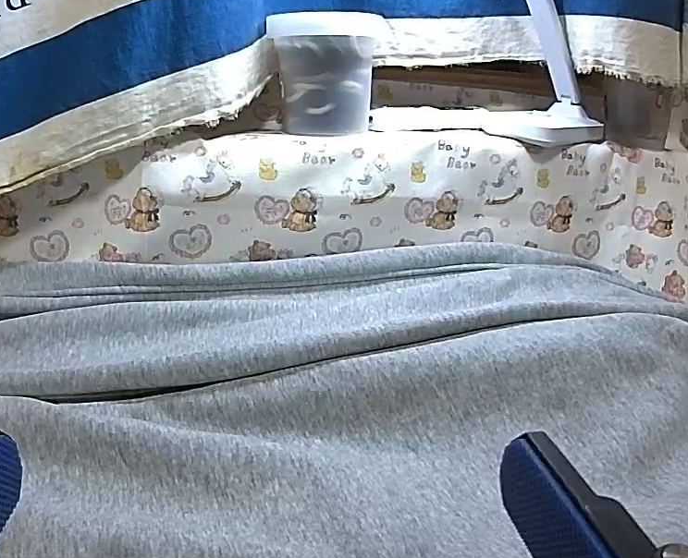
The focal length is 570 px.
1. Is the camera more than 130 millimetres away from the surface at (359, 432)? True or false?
true
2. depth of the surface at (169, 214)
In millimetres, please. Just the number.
459
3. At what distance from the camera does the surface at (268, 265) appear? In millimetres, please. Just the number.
485
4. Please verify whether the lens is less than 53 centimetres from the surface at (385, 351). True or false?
true
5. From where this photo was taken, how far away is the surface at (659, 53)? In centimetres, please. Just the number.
44.9
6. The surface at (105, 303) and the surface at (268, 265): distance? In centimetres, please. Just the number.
14.2
